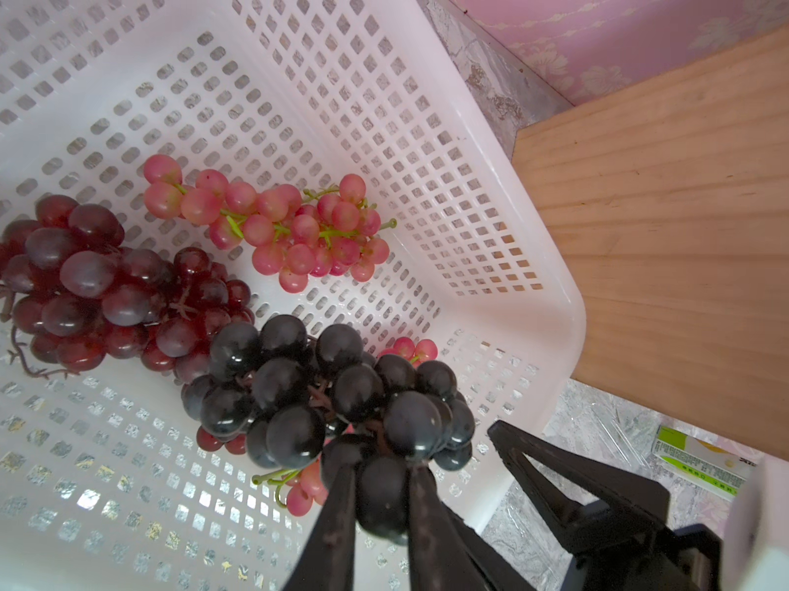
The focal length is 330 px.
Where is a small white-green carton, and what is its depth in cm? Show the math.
Pixel: (719, 471)
Endpoints: (692, 482), (708, 444)
Span in the image = √((708 − 692)² + (482 − 444)²) = 41 px
True span ≈ 5.3 cm
Depth = focal length × true span ÷ span in the image = 330 × 5.3 ÷ 41 = 42.7 cm
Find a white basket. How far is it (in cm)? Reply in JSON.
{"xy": [68, 491], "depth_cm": 14.0}
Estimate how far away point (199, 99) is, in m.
0.209
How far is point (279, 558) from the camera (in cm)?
20.1
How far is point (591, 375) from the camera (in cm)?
23.0
